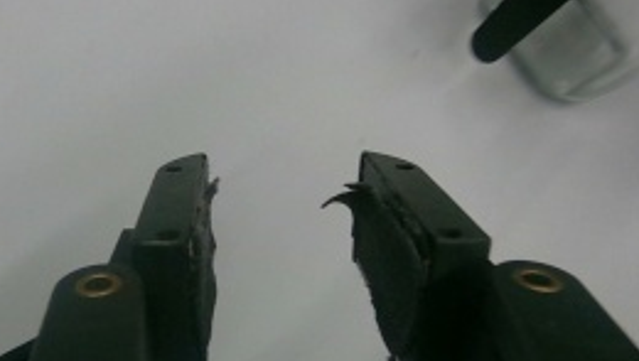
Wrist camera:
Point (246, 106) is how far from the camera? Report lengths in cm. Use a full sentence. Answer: Point (246, 106) lies at roughly 21.3 centimeters from the camera.
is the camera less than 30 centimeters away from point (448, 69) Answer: Yes.
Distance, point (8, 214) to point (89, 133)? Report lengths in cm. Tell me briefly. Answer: Straight-line distance, point (8, 214) to point (89, 133): 4.1 centimeters.
